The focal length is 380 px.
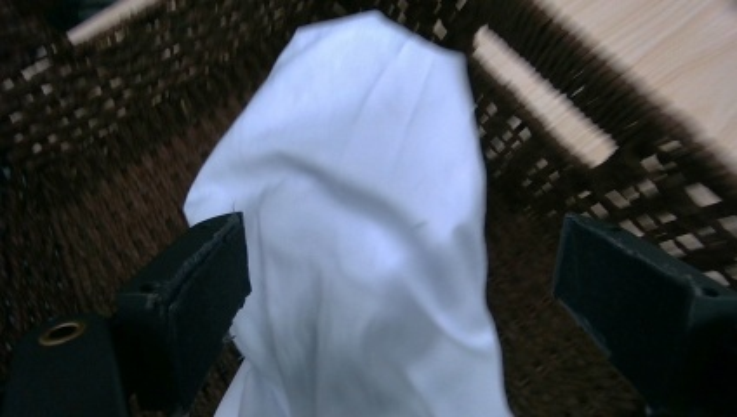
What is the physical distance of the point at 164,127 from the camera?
264 mm

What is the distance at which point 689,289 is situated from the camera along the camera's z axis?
6.3cm

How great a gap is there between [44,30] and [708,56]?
40.6cm

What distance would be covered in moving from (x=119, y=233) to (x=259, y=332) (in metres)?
0.118

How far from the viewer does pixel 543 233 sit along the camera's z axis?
22.8 centimetres

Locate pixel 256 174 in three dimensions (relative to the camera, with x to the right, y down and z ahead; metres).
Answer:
(-0.071, -0.022, 0.237)

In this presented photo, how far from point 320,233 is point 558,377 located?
0.154 meters

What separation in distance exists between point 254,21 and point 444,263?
0.210 meters

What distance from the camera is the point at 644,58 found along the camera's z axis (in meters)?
0.258

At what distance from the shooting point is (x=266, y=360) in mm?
210

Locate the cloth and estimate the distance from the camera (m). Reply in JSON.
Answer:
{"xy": [365, 216], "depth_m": 0.220}

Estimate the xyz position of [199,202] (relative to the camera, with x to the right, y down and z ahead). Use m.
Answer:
(-0.106, -0.004, 0.236)

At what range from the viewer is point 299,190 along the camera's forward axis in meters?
0.230

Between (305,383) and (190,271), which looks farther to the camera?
(305,383)

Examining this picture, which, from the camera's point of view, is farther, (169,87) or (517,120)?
(169,87)

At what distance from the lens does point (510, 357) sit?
0.211 meters

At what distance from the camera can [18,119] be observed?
0.736 feet

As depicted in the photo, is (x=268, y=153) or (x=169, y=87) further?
(x=169, y=87)
